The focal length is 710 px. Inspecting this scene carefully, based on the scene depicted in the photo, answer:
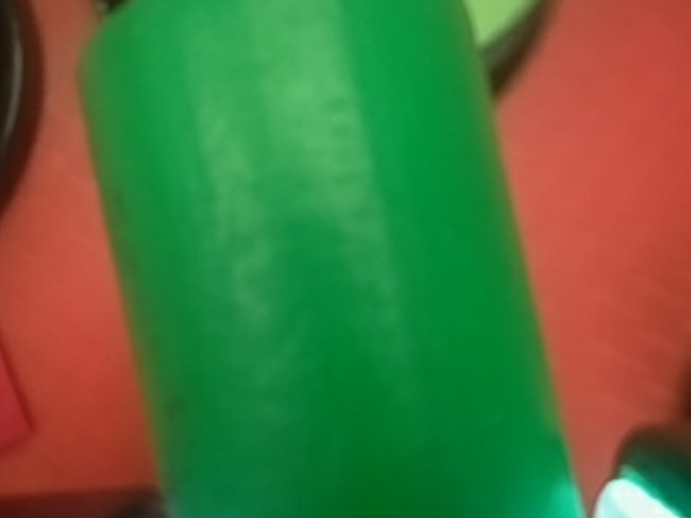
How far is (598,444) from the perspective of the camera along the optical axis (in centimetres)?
14.6

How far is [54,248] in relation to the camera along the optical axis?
0.13m

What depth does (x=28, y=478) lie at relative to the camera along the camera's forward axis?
13.0 cm

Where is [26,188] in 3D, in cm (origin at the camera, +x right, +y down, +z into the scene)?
(-5.8, -1.3, 13.0)

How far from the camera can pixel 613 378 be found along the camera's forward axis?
5.78 inches

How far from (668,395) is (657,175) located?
48 millimetres

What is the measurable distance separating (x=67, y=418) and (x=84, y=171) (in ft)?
0.15

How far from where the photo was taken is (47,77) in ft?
0.43

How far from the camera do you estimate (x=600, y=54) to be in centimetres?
14.6

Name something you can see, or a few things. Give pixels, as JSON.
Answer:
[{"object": "green cylinder", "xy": [340, 384]}]

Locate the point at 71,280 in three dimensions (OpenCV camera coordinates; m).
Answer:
(-0.050, 0.004, 0.130)

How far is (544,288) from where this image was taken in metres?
0.14

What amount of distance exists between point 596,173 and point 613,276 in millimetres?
22

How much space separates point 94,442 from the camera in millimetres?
130
